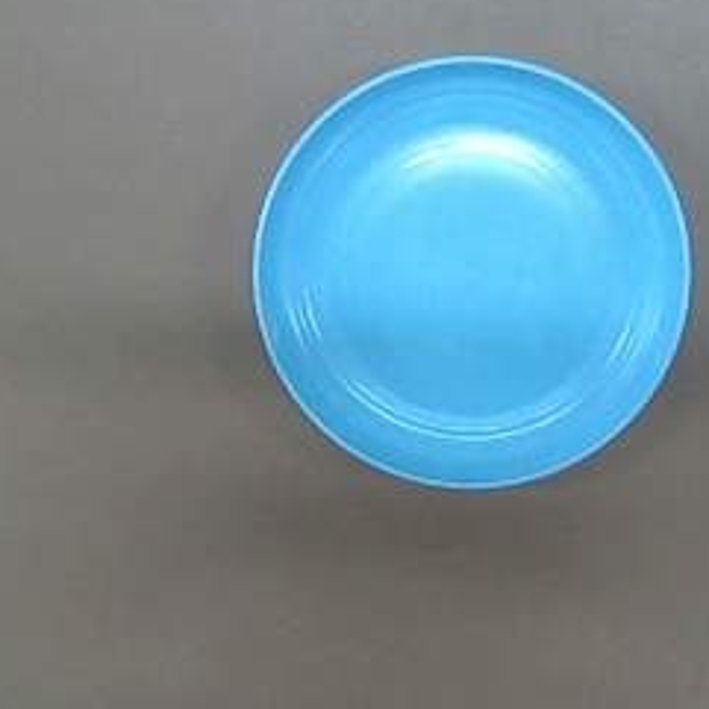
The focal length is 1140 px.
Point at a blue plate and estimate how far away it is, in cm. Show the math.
Position in the image: (475, 269)
Edges: (254, 272), (692, 272)
Size in the image = 692 - 254 = 438 px
Actual size ≈ 19.7 cm
Depth = focal length · actual size / size in the image = 1140 · 19.7 / 438 = 51.3 cm
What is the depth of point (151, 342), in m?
0.552
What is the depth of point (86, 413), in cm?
56.0
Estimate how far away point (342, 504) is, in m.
0.562
